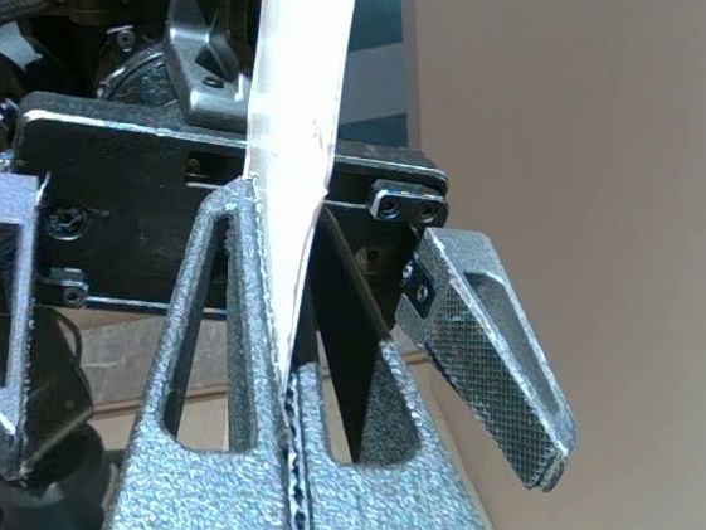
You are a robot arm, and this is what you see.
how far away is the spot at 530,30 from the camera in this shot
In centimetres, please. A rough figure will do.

About 74 centimetres.

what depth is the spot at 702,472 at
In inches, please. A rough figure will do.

About 25 inches.

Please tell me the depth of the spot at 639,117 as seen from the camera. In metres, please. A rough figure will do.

About 0.60 metres.

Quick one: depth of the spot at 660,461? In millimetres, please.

About 693 millimetres.

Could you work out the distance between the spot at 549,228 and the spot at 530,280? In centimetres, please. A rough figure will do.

About 8 centimetres.

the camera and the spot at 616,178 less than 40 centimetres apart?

No.

